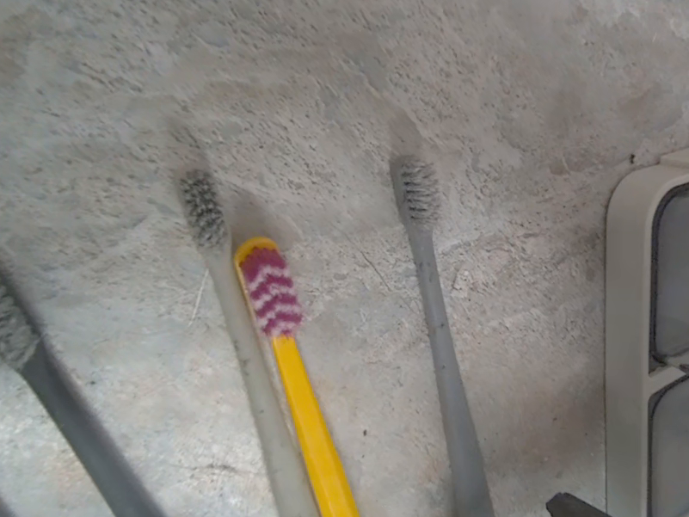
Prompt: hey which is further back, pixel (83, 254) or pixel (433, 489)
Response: pixel (433, 489)

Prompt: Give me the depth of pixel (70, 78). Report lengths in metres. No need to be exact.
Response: approximately 0.14m

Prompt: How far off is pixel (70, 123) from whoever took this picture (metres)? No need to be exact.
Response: approximately 0.14m

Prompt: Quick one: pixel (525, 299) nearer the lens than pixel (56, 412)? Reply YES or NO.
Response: NO

